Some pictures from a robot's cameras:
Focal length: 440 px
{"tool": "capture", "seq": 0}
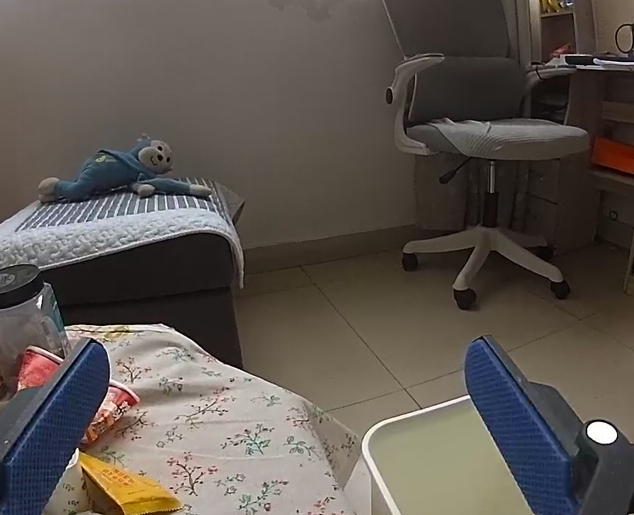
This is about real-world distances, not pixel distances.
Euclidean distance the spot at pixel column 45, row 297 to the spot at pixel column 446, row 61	4.1 ft
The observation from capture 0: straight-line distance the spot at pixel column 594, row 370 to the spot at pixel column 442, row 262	2.4 ft
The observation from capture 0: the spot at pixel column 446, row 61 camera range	4.0 ft
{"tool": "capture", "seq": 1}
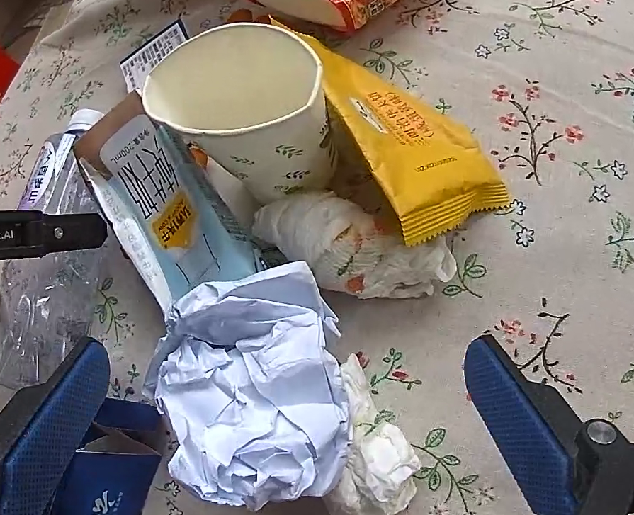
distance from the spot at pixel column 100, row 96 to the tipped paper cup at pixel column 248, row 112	0.7 ft
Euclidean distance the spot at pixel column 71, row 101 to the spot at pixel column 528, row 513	1.4 ft
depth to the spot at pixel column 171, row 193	0.6 ft
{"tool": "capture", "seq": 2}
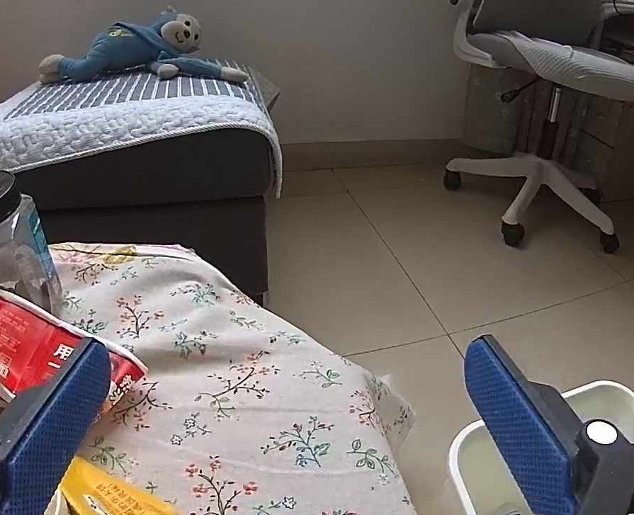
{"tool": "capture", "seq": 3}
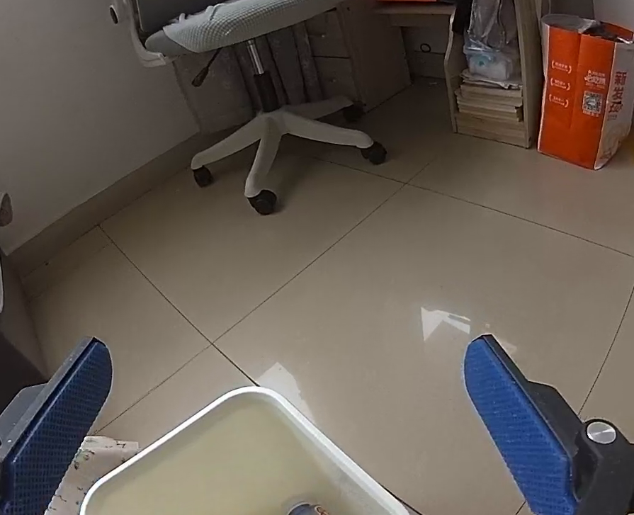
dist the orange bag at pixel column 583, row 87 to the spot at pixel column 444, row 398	2.4 ft
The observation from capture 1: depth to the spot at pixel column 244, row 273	0.6 ft
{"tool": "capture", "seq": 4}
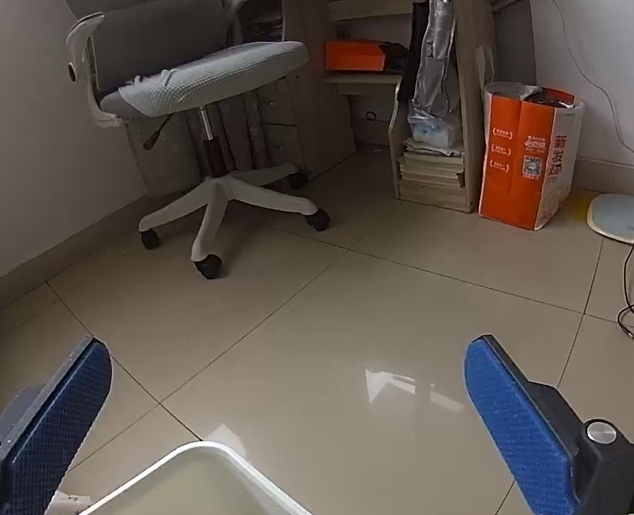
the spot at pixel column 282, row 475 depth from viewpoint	2.0 ft
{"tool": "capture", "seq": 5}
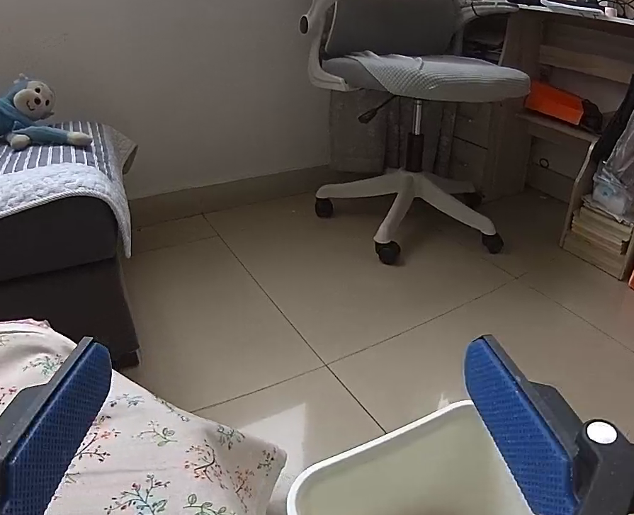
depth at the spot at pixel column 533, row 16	4.0 ft
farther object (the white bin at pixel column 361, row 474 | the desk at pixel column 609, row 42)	The desk
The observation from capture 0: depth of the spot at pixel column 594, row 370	2.8 ft
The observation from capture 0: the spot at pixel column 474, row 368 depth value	0.4 ft
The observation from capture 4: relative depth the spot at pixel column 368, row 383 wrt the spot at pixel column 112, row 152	-1.8 ft
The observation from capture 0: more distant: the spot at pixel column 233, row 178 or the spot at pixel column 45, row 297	The spot at pixel column 233, row 178
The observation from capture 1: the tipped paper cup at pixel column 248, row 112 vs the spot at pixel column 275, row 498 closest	The spot at pixel column 275, row 498
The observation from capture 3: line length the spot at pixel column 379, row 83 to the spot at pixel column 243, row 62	1.5 ft
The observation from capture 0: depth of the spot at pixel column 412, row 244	4.8 ft
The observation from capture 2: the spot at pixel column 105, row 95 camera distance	2.1 ft
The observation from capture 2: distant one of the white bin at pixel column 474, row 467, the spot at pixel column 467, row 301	The spot at pixel column 467, row 301
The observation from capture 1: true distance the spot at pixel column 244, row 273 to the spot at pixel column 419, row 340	0.3 ft
